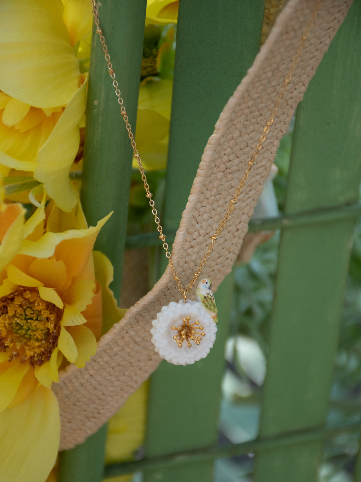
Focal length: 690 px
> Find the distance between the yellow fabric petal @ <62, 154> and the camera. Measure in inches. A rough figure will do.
The estimated depth of the yellow fabric petal @ <62, 154> from the camera is 8 in.
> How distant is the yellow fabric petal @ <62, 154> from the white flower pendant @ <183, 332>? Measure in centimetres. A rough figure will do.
In the real scene, the white flower pendant @ <183, 332> and the yellow fabric petal @ <62, 154> are separated by 6 cm, point to point.
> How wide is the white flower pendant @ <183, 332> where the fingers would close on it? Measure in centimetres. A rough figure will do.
The white flower pendant @ <183, 332> is roughly 2 cm across.
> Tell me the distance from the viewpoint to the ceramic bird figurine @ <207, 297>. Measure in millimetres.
Seen from the camera, the ceramic bird figurine @ <207, 297> lies at a depth of 213 mm.
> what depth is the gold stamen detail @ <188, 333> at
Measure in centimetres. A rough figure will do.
In this image, the depth of the gold stamen detail @ <188, 333> is roughly 21 cm.
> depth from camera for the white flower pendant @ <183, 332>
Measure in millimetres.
The z-distance from the camera to the white flower pendant @ <183, 332> is 209 mm.
